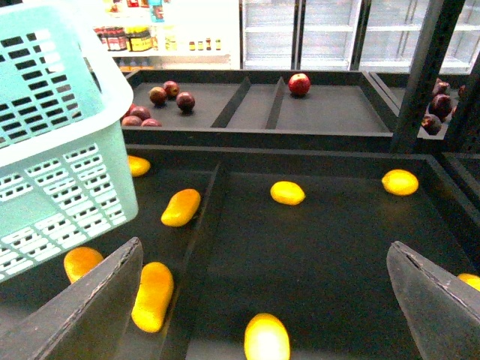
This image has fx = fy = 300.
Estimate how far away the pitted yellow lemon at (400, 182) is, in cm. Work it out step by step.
Actual size ≈ 6.9 cm
Edge pixels: (400, 169), (400, 195)
Apparent size = 195 - 169 = 26 px
Depth = focal length * actual size / apparent size = 300 * 6.9 / 26 = 79.6 cm
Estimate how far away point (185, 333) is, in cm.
47.5
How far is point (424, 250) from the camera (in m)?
0.62
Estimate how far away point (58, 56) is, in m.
0.40
